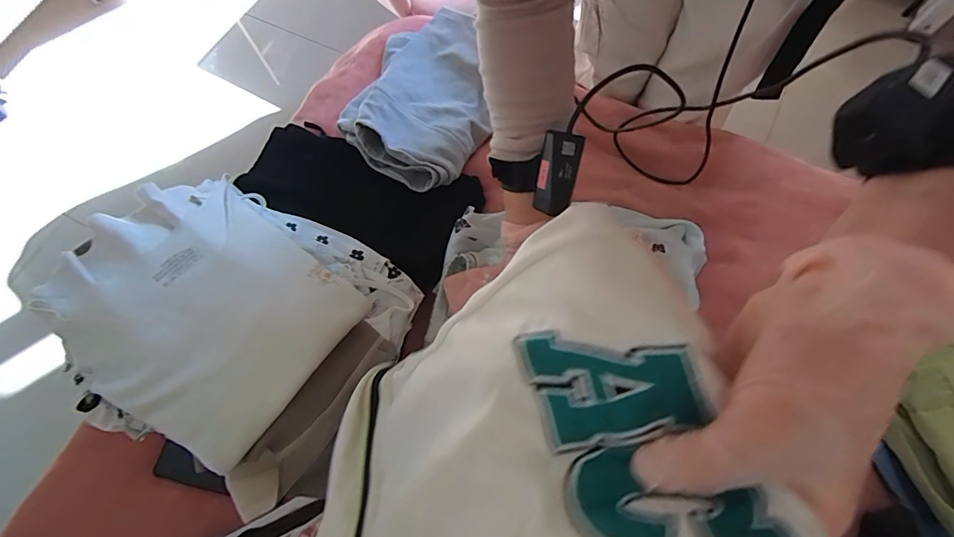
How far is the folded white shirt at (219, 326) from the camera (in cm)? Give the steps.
Opposite edges: (88, 220), (295, 396)
Real span ≈ 26.3 cm
Span in pixels = √((295 − 88)² + (396 − 220)²) = 272 px
Focal length ≈ 450 px
Distance from the camera = focal length × real span ÷ span in pixels = 450 × 26.3 ÷ 272 = 43.5 cm
